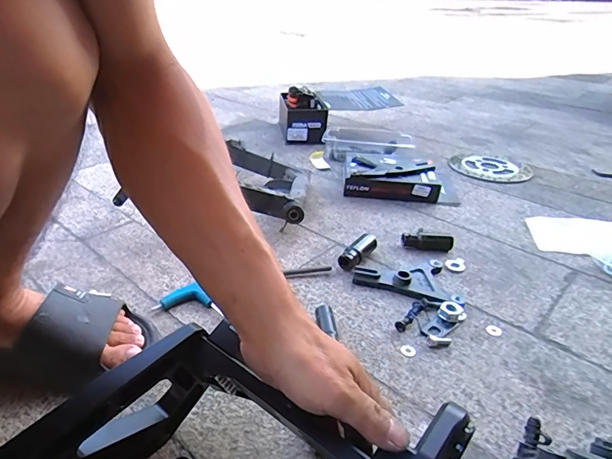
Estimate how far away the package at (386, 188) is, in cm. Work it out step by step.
Edge pixels: (344, 183), (441, 190)
Actual size ≈ 18.8 cm
Size in the image = √((441 - 344)² + (190 - 183)²) = 97 px
Focal length ≈ 430 px
Distance from the camera = focal length × actual size / size in the image = 430 × 18.8 / 97 = 83.3 cm
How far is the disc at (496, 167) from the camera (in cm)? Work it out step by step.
Edge pixels: (448, 162), (533, 175)
Actual size ≈ 19.6 cm
Size in the image = √((533 - 448)² + (175 - 162)²) = 86 px
Distance from the camera = focal length × actual size / size in the image = 430 × 19.6 / 86 = 98.0 cm
